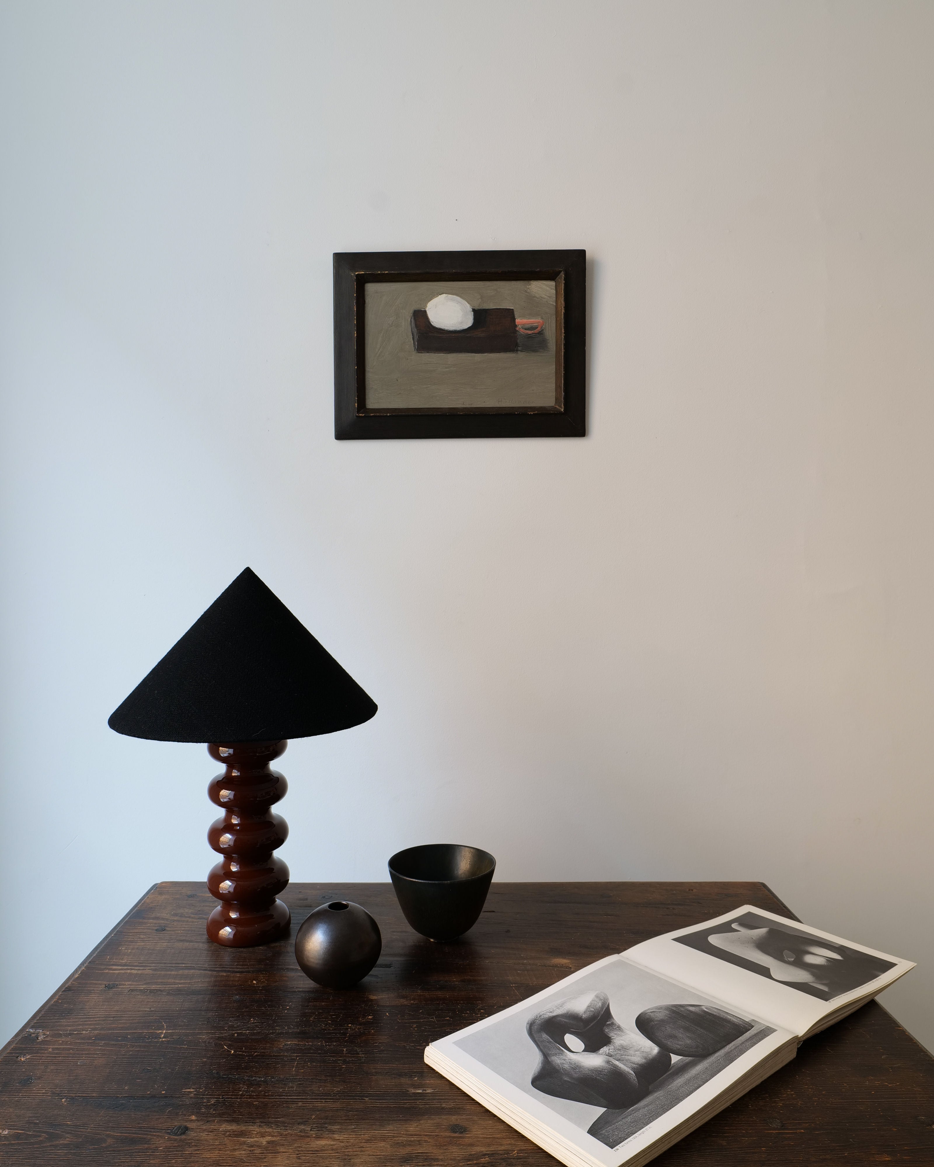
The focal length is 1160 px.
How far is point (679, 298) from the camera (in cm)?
196.4
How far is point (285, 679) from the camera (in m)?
1.371
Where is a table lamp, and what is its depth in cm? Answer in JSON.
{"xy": [244, 732], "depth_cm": 132.2}
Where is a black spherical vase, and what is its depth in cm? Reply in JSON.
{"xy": [338, 944], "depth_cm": 129.9}
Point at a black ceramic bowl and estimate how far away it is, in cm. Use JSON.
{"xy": [442, 887], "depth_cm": 137.6}
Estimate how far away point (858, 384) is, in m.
1.976
